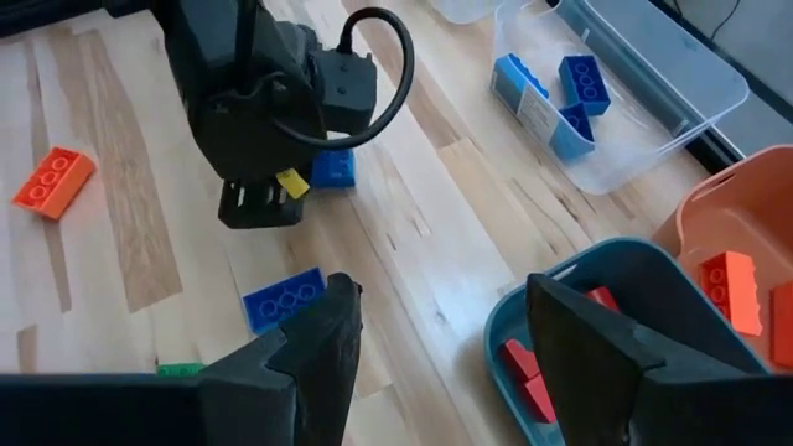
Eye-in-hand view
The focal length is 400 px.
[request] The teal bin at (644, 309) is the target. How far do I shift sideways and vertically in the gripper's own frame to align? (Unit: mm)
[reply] Right: 172mm, down: 109mm
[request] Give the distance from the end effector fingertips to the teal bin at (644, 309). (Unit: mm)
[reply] About 263mm
